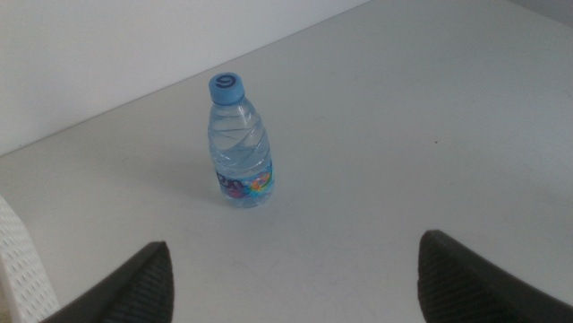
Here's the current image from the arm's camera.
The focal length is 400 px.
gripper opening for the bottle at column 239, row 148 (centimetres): 6.2
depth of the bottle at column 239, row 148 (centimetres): 42.3
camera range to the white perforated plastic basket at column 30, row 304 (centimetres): 34.9
